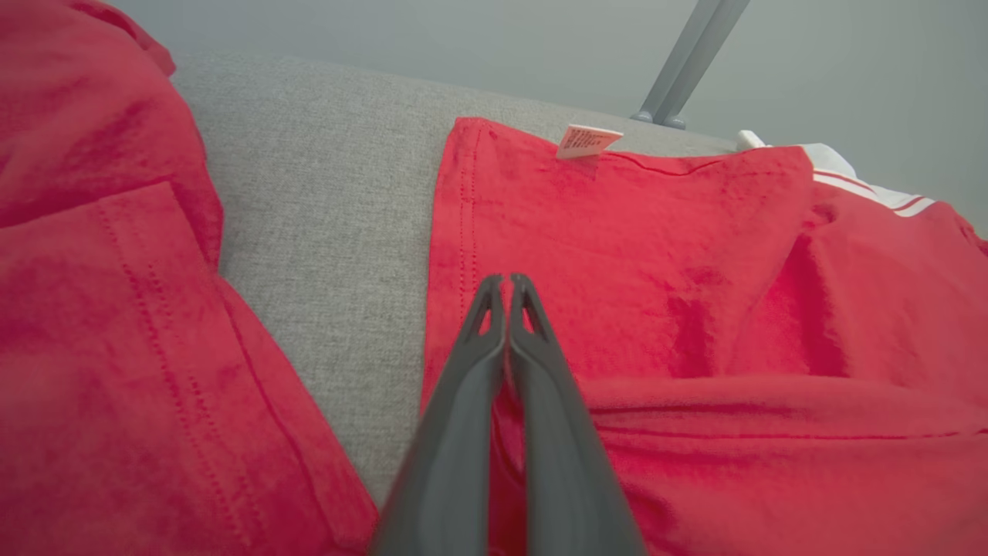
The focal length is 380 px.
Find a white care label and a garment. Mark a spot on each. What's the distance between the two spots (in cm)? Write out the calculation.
White care label: at (584, 141), depth ≈ 18.2 cm
Garment: at (762, 288), depth ≈ 15.2 cm
Gap in the image plane ≈ 9.6 cm
Depth gap = 18.2 − 15.2 = 3.0 cm
Straight-line distance = √(gap in the image plane² + depth gap²) = √(9.6² + 3.0²) = 10.1 cm
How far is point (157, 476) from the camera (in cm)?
7.5
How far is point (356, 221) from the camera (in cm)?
15.3
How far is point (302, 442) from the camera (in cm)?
9.7
